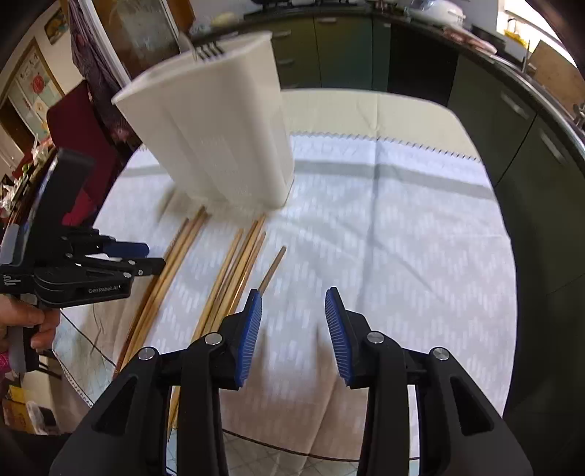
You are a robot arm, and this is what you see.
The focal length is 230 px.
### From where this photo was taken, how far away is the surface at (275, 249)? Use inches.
~8.2 inches.

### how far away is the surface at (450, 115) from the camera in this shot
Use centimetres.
~27.3 centimetres.

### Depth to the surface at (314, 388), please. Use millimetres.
~149 millimetres.

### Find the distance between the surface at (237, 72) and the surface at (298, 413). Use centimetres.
~23.7 centimetres.

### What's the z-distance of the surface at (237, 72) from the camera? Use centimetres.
~9.8 centimetres.

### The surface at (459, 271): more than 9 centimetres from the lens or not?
Yes.

